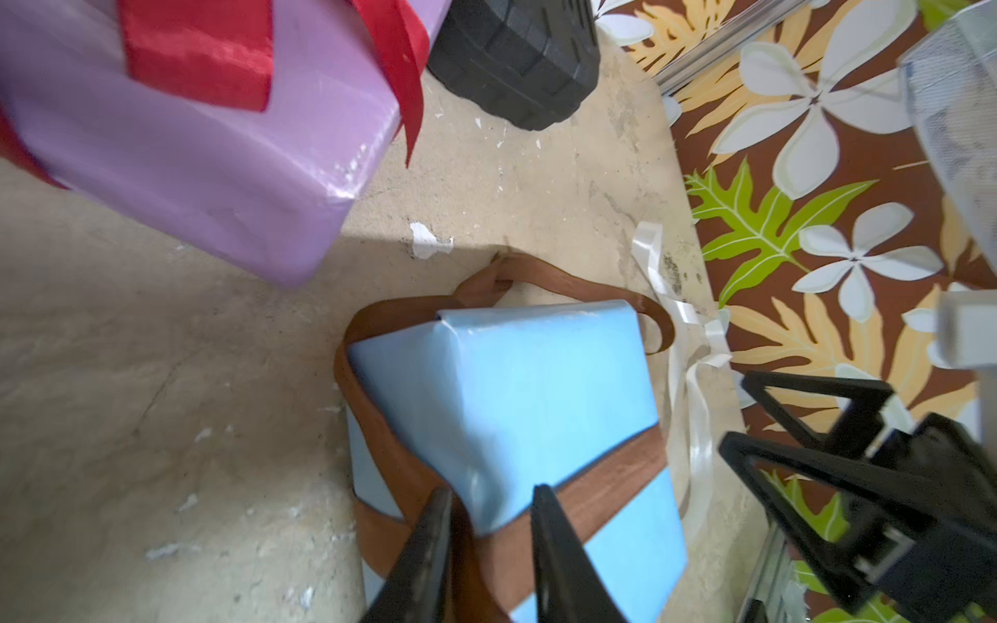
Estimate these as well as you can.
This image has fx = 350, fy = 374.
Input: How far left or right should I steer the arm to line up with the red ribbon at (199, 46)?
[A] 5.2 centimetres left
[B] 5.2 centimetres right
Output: [A]
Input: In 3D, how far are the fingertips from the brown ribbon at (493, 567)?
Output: 1.7 centimetres
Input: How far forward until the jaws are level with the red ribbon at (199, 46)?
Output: 1.1 centimetres
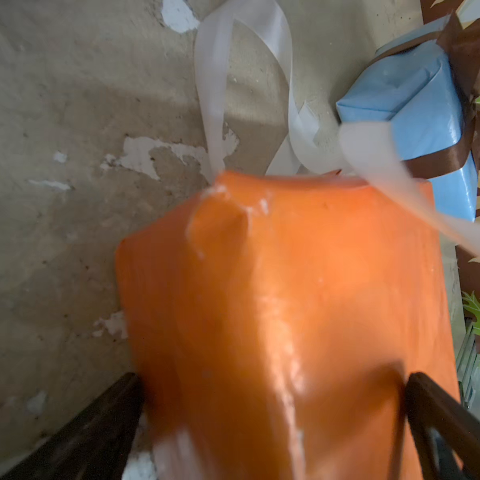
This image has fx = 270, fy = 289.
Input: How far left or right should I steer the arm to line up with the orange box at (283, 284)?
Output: 0.1 centimetres right
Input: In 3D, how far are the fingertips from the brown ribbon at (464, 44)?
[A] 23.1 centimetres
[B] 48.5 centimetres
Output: [A]
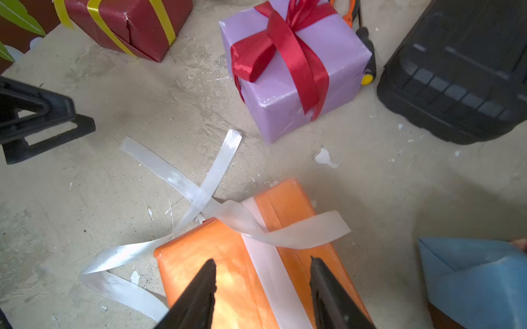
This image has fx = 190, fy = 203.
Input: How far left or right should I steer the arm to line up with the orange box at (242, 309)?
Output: 1.5 centimetres left
